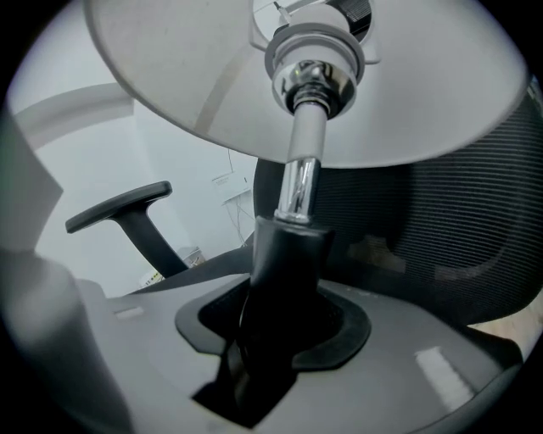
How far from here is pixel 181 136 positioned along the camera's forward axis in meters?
0.67

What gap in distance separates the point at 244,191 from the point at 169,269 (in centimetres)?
89.5

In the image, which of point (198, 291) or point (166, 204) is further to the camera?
point (166, 204)

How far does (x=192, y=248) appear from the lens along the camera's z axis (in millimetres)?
587

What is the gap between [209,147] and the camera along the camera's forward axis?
81.6 cm

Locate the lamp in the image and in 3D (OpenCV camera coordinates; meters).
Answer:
[280,254], at (0.003, 0.020, 0.061)

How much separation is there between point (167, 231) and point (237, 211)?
0.54m

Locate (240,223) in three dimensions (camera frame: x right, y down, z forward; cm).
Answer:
(-28.5, 7.6, 104.6)

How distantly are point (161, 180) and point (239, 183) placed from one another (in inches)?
22.17

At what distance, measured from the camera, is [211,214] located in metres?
0.86

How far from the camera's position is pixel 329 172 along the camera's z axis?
0.503ft

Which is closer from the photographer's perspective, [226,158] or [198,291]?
[198,291]

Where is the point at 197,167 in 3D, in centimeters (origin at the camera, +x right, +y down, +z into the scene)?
(-52.9, -32.1, 77.0)

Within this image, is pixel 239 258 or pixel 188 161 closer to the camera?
pixel 239 258

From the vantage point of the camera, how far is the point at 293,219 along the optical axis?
0.221 feet

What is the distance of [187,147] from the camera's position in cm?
70.8

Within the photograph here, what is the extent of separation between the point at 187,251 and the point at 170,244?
223 millimetres

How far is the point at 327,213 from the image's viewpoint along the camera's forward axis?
0.17 metres
